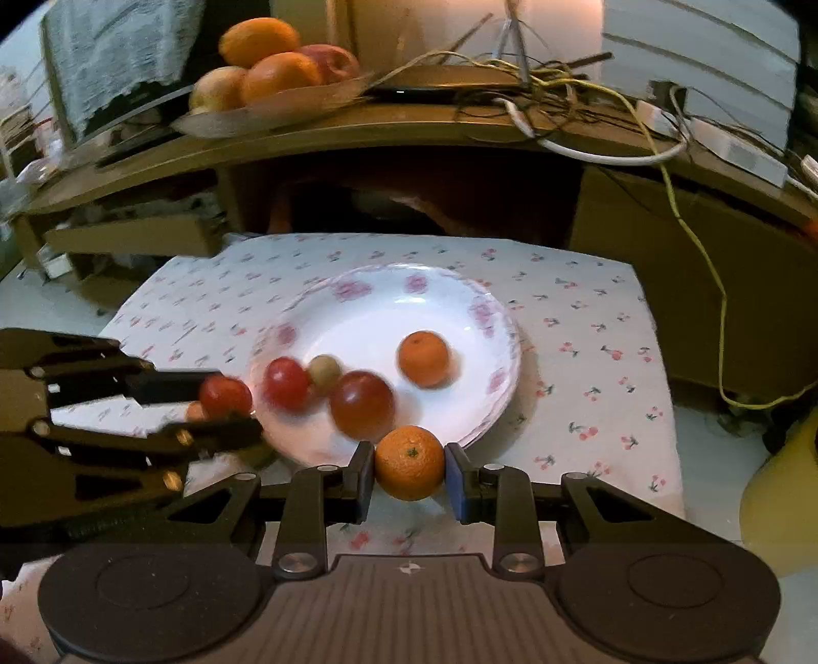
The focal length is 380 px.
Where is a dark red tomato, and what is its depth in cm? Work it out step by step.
Position in the image: (362, 405)
Edges: (327, 402), (396, 408)
Apparent span = √((396 - 327)² + (408 - 402)²) = 69 px
Actual span ≈ 4.1 cm
Depth = focal length × actual span / apparent span = 380 × 4.1 / 69 = 22.6 cm
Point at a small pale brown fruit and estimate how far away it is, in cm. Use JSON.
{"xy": [324, 371], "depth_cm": 24.5}
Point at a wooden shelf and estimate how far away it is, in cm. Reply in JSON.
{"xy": [409, 133], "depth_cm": 30.0}
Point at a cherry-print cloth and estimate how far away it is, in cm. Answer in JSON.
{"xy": [588, 358], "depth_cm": 26.3}
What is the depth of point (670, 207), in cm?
27.5
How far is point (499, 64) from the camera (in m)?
0.404
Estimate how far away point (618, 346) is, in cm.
26.6
